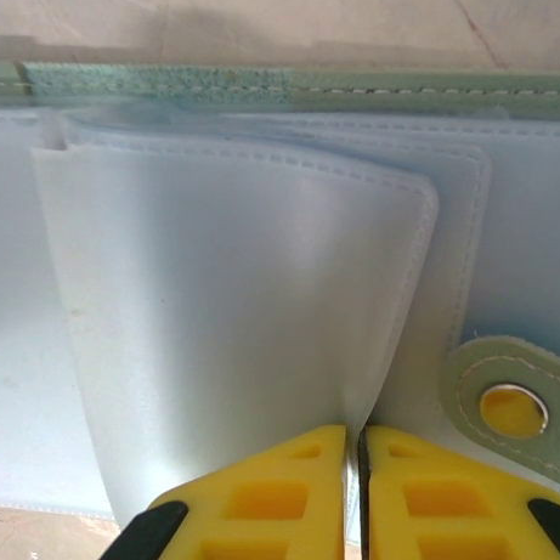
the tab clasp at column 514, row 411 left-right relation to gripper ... right
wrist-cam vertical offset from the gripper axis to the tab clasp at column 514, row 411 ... 24 mm up
